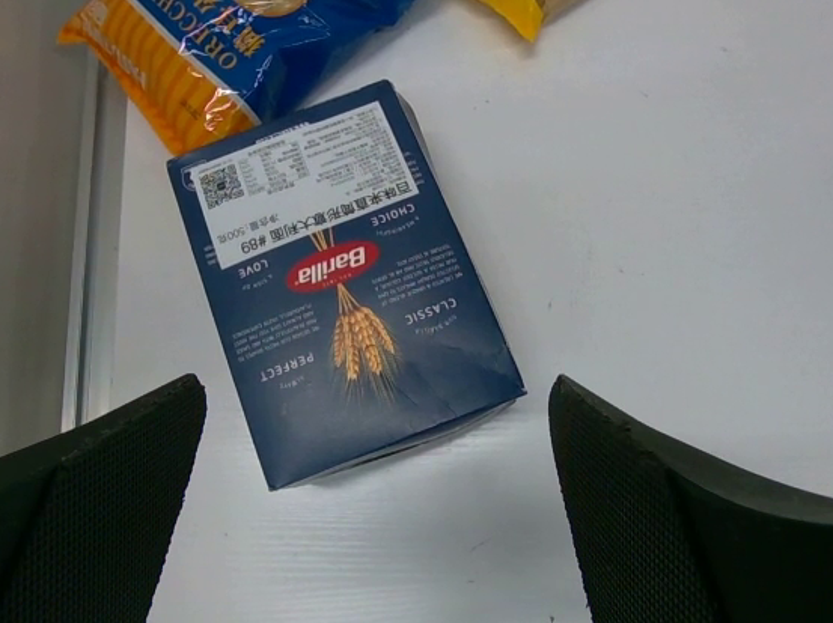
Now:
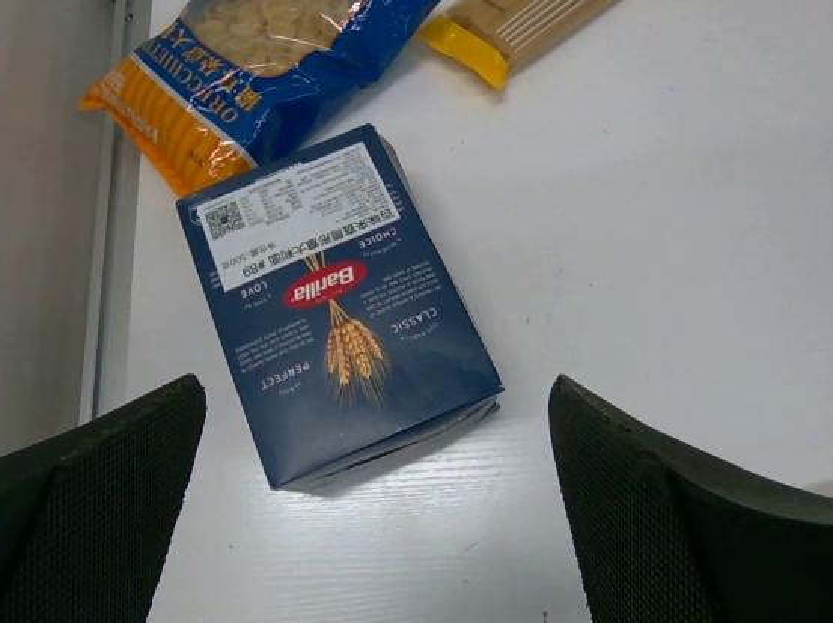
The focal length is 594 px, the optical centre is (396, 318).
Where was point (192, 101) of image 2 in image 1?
[184, 42]
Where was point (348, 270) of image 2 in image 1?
[359, 250]
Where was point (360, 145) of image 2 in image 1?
[376, 104]
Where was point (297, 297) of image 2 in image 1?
[302, 279]
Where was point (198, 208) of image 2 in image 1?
[191, 171]
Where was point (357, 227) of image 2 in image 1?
[370, 202]
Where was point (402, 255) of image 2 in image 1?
[420, 236]
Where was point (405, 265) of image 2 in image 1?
[423, 248]
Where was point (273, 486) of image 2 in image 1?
[272, 488]
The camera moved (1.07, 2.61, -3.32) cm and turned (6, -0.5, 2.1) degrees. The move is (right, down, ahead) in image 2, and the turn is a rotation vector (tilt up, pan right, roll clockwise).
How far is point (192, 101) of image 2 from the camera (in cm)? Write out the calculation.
Same point in image 1: (184, 42)
Lens distortion: small
Without the rotation = (184, 42) rotated by (-6, 0.5, -2.1) degrees = (190, 122)
Parallax in y = 122 - 101 = 21 px
Pixels from centre = 122 - 318 = -196 px
Depth = (focal length × move down - pixels from centre × move ahead) / parallax = (594 × 2.61 - (-196) × (-3.32)) / 21 = (1550.34 - 650.72) / 21 = 899.62 / 21 = 42.8 cm
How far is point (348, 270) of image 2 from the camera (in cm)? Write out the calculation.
Same point in image 1: (359, 250)
Lens distortion: small
Without the rotation = (359, 250) rotated by (-6, 0.5, -2.1) degrees = (363, 314)
Parallax in y = 314 - 270 = 44 px
Pixels from centre = 314 - 318 = -4 px
Depth = (focal length × move down - pixels from centre × move ahead) / parallax = (594 × 2.61 - (-4) × (-3.32)) / 44 = (1550.34 - 13.28) / 44 = 1537.06 / 44 = 34.9 cm
